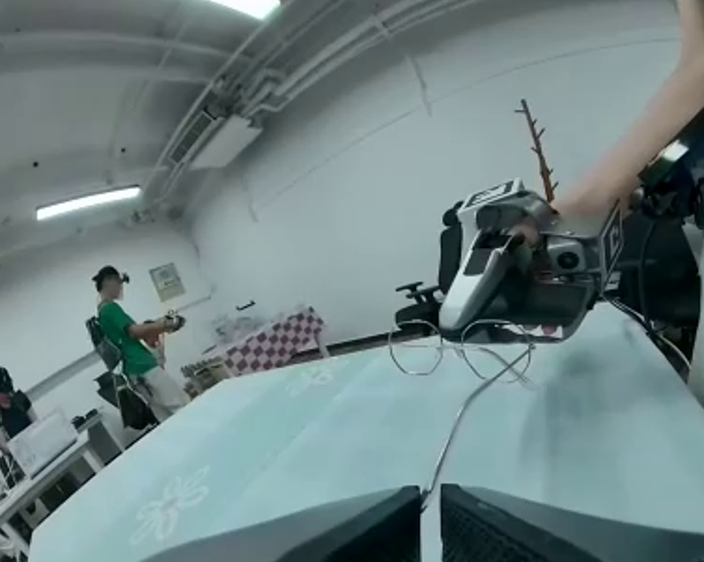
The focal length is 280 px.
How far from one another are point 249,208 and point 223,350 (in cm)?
246.4

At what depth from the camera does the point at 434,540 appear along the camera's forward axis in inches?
4.97

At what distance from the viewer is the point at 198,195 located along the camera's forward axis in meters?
4.648

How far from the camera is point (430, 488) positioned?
0.181 metres

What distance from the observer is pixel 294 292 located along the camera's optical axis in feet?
12.806

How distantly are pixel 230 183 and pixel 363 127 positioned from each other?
220.9cm

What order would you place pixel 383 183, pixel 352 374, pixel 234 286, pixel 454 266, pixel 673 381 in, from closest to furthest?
pixel 673 381
pixel 352 374
pixel 454 266
pixel 383 183
pixel 234 286

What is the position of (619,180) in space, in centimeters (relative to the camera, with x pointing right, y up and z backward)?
(21.9, 10.4, -17.8)

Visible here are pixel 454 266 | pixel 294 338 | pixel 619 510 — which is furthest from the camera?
pixel 294 338

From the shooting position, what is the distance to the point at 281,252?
387.0 cm

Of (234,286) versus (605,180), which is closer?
(605,180)

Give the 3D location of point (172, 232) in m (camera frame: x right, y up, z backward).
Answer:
(-3.085, 0.920, -4.831)

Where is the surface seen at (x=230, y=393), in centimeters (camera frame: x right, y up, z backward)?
(-36.0, -30.2, -77.0)

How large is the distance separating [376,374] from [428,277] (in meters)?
2.468

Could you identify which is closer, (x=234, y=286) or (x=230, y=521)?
(x=230, y=521)

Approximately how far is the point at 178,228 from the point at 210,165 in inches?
70.42

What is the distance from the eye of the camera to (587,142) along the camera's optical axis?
5.893 feet

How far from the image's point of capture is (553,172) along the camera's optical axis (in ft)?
6.557

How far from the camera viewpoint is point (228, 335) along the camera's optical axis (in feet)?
8.410

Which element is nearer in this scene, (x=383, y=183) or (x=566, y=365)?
(x=566, y=365)

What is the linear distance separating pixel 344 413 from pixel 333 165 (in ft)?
10.368

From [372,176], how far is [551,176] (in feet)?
5.588

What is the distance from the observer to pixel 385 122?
9.055ft
